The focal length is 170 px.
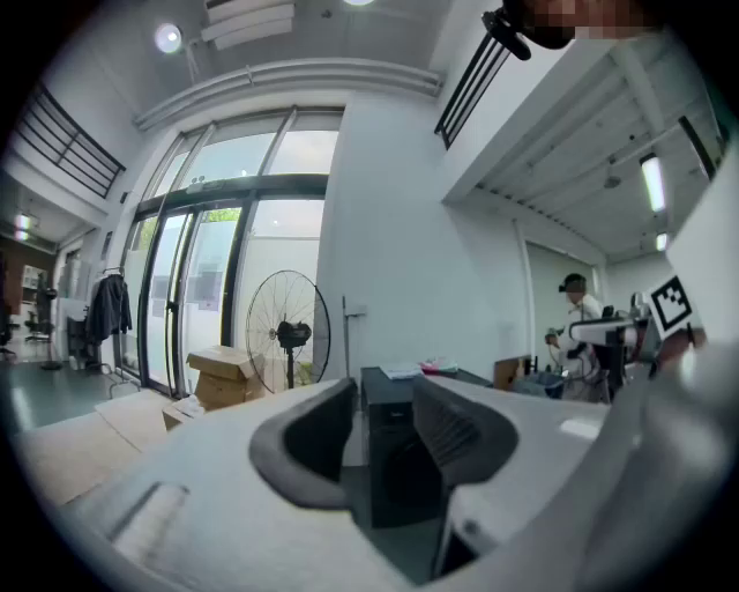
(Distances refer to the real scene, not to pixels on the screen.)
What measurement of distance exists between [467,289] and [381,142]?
1863mm

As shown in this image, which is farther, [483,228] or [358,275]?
[483,228]

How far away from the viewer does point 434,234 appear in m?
1.56

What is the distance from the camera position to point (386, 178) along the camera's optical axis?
156.2cm

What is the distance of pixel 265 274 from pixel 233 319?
0.54m

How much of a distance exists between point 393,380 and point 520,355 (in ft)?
5.71

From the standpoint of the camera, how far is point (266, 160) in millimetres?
1636

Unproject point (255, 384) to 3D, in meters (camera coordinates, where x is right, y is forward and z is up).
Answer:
(-0.915, 1.089, -0.720)

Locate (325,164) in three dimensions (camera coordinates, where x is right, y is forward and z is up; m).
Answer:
(-0.602, 1.788, 1.521)

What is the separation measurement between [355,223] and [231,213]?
146.2 centimetres

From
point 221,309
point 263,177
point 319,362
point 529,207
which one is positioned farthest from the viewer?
point 529,207

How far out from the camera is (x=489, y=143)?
880 millimetres

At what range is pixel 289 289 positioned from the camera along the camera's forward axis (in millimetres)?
1482

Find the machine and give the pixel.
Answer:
(398, 463)

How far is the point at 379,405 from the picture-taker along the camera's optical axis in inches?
22.61

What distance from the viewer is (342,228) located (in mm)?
1418

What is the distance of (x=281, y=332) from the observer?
0.94 metres

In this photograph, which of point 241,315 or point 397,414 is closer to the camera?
point 397,414
